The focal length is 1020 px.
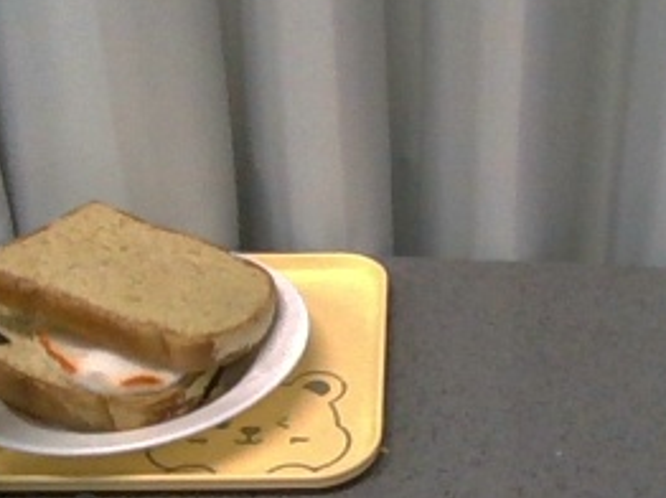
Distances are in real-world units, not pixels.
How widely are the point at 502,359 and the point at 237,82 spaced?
0.889 ft

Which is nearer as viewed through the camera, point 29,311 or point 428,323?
point 29,311

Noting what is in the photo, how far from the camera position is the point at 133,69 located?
674 millimetres

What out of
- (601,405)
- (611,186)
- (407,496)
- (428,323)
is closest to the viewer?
(407,496)

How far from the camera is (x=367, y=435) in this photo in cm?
53.4

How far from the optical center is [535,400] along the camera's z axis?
562mm

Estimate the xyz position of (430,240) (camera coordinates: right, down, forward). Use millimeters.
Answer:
(74, -6, 759)

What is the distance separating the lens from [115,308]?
51.3 centimetres

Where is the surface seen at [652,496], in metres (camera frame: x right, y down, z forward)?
(0.157, 0.122, 0.483)

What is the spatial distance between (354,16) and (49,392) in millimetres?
308

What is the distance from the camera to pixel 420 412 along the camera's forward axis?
1.827 ft

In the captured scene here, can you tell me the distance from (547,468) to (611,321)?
158 mm

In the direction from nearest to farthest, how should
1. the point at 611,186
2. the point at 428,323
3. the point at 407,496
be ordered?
the point at 407,496
the point at 428,323
the point at 611,186

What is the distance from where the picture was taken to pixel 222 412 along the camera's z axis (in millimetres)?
506

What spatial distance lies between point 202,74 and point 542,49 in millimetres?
226

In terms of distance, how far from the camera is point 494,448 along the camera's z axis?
525 mm

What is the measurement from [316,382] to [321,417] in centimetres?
3.6

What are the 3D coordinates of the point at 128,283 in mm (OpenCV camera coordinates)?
(-105, 18, 535)

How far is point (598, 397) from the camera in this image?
559 millimetres

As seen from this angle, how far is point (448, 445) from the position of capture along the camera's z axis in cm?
53.0

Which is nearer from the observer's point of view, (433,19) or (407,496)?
(407,496)

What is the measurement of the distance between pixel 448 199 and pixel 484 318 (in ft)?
0.396
